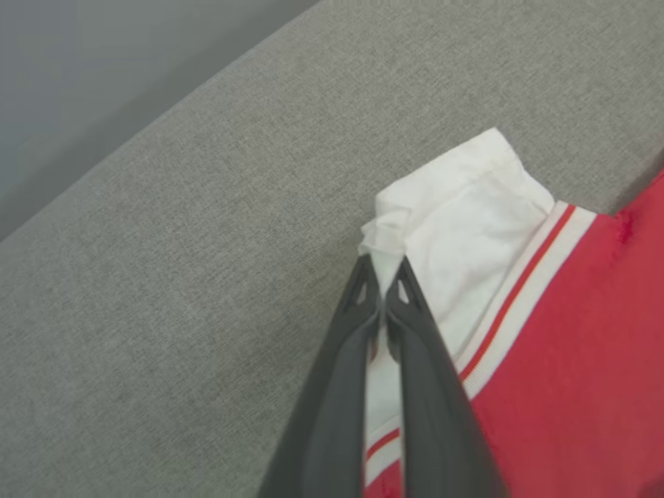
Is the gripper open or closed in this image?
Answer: The gripper is closed, with its tips pinched together on the fabric.
Please report the distance between the lens and the spot at pixel (390, 443). [millimetres]
Answer: 141 mm
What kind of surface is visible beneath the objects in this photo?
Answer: The objects rest on a plain grey surface with a fine, fabric-like texture.
Is the spot at (474, 228) nearer to the camera than the spot at pixel (131, 32), or the other way round?
Answer: The spot at (474, 228)
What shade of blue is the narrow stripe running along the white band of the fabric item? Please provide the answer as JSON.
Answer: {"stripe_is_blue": false, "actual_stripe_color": "red"}
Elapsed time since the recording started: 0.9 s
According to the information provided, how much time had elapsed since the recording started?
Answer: The elapsed time since the recording started was 0.9 s.
Does the gap between the lens and the garment at (620, 331) exceed 58 mm? Answer yes or no.
Answer: Yes
